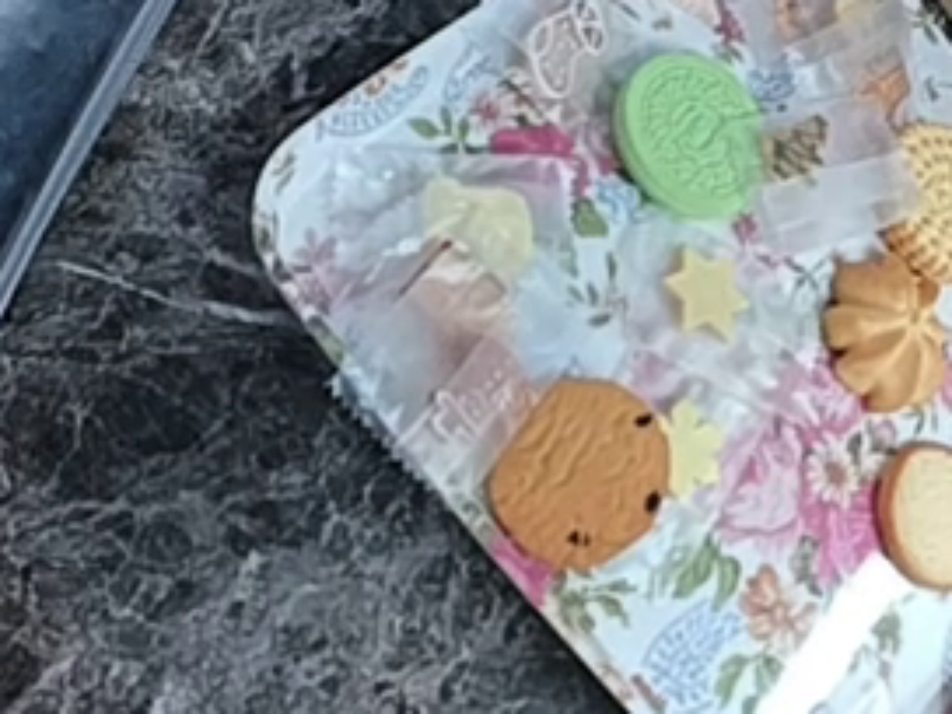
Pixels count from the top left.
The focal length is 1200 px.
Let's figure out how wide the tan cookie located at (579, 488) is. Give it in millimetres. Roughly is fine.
36 millimetres
